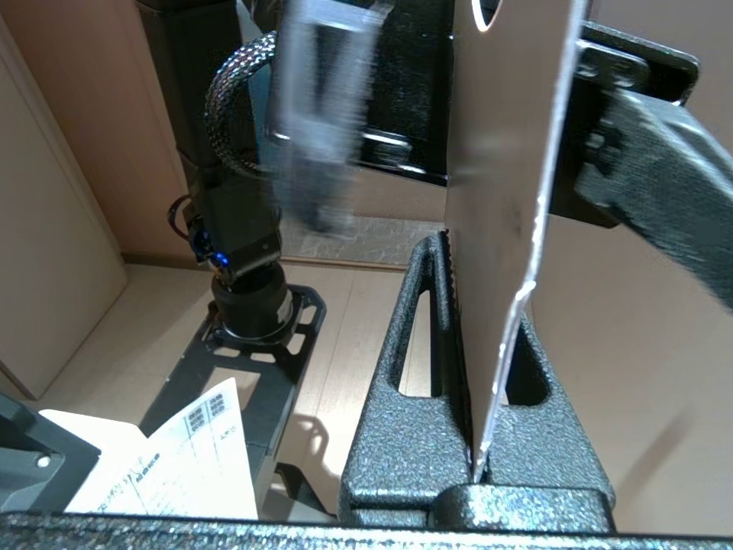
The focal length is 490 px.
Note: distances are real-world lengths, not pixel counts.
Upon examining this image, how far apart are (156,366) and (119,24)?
0.810m

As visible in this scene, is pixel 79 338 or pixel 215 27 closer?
pixel 215 27

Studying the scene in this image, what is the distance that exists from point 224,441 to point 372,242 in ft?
4.296

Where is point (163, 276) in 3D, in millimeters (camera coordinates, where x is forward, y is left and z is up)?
(1612, 643, -7)

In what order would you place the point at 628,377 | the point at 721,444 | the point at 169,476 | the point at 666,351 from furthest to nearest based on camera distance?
the point at 628,377
the point at 666,351
the point at 721,444
the point at 169,476

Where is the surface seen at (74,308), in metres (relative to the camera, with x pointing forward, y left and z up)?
(1.369, 0.780, -0.089)

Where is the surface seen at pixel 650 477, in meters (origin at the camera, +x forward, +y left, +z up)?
(0.557, -0.339, -0.243)

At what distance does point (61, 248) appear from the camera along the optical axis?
1317 mm

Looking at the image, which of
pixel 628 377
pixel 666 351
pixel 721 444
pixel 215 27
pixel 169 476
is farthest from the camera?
pixel 628 377

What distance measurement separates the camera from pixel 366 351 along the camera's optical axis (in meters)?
1.288

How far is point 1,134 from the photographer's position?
44.69 inches

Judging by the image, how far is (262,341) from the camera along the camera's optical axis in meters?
0.541

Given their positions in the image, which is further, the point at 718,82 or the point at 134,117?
the point at 134,117

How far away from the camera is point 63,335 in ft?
4.396

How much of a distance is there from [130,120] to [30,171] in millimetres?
256

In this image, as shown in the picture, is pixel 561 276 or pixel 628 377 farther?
pixel 561 276

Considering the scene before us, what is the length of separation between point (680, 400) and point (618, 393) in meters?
0.184

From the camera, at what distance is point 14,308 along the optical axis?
1196mm

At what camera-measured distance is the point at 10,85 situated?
114.7cm

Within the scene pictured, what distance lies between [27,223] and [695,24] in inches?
53.64

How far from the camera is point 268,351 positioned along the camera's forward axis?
0.546 meters

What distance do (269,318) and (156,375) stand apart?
2.963 ft

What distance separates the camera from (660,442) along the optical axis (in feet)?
1.755
